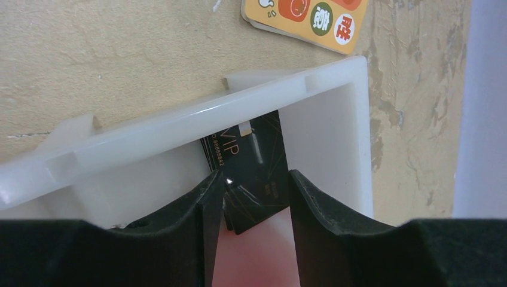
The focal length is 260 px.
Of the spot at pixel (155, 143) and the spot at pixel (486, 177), the spot at pixel (486, 177) is lower.
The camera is 0.16 meters above the tabletop.
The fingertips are 0.04 meters off the tabletop.
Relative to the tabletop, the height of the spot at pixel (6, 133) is 0.00 meters.
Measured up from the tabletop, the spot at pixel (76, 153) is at 0.08 meters.
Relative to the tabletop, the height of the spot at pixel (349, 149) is 0.07 meters.
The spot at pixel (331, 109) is 0.07 meters above the tabletop.
